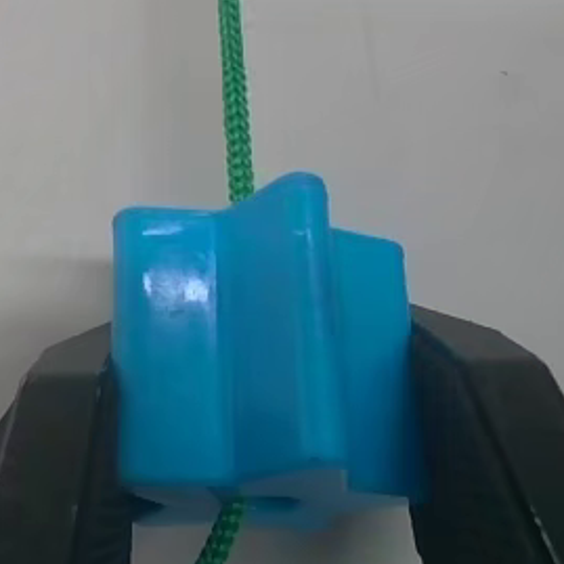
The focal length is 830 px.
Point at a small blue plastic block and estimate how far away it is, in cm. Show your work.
Position in the image: (261, 319)
Edges: (251, 198), (274, 523)
Size in the image = √((274 - 251)² + (523 - 198)²) = 326 px
Physical size ≈ 3.4 cm
Distance = focal length × physical size / size in the image = 830 × 3.4 / 326 = 8.7 cm
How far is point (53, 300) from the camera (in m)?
0.103
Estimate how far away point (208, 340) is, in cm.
8.1
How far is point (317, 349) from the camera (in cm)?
7.5
